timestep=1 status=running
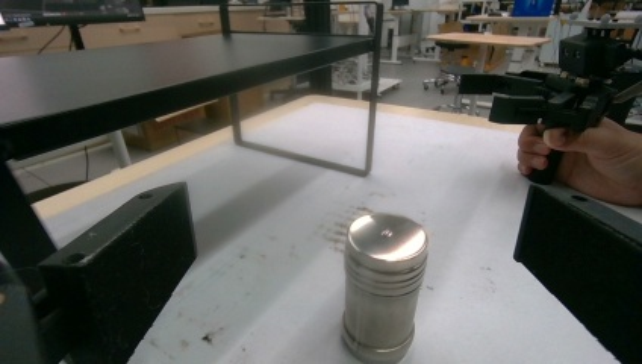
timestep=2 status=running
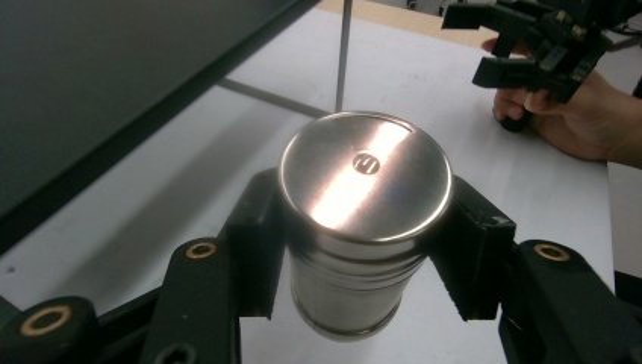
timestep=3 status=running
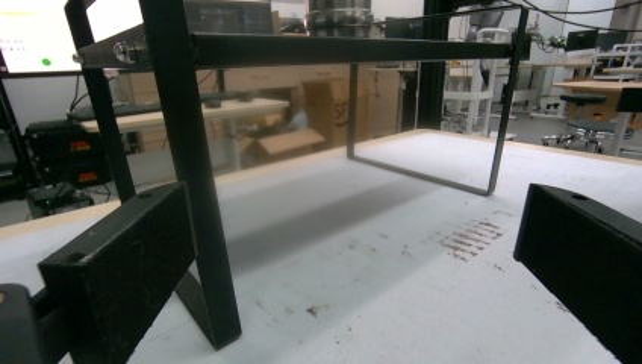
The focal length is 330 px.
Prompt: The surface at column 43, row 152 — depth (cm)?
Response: 203.0 centimetres.

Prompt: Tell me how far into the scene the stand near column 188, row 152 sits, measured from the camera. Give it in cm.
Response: 13.2 centimetres.

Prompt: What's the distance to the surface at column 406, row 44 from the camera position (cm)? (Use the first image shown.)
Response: 432.6 centimetres.

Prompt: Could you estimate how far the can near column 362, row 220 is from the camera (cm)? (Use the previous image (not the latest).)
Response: 6.1 centimetres.

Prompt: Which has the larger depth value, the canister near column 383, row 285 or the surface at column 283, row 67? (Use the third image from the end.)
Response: The surface at column 283, row 67.

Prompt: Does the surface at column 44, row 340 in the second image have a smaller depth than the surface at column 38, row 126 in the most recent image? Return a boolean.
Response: True

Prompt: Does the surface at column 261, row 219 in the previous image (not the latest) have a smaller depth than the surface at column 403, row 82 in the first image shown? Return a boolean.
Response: True

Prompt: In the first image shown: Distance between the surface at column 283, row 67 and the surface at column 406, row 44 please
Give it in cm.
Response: 460.1 centimetres.

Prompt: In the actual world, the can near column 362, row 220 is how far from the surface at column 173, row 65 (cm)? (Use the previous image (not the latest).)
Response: 14.3 centimetres.

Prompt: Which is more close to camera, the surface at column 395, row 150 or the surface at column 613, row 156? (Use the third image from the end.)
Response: The surface at column 613, row 156.

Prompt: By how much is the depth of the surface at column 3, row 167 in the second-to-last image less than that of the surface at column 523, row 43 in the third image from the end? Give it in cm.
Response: 110.4 centimetres.

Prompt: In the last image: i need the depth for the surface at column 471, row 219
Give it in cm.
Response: 29.6 centimetres.

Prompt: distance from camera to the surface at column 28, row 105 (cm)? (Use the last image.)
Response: 221.4 centimetres.

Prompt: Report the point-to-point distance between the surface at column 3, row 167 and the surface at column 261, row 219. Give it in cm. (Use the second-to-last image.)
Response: 11.3 centimetres.

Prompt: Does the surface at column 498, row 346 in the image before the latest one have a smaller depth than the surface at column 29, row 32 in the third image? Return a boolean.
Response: True

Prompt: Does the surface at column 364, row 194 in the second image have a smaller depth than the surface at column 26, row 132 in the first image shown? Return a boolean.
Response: True

